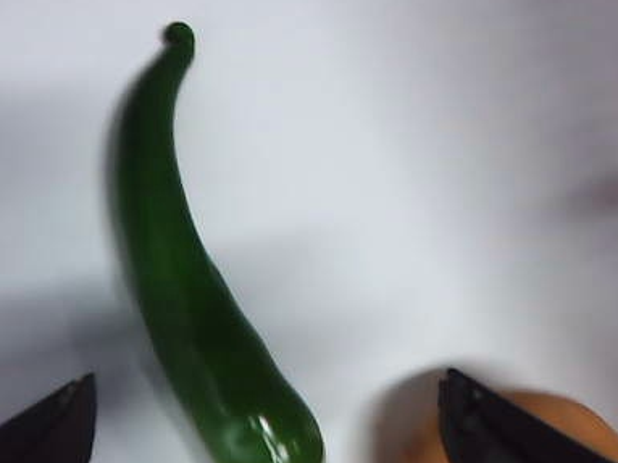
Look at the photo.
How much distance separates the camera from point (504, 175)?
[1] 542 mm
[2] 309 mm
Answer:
2
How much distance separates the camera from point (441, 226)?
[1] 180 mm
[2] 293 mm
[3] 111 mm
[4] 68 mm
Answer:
2
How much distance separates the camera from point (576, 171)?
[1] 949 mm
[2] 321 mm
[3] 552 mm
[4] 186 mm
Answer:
2
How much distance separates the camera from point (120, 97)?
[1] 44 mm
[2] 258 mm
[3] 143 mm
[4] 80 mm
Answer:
2
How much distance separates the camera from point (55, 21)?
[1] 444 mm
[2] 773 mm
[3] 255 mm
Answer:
3
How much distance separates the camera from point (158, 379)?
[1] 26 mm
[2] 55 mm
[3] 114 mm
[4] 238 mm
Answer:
4
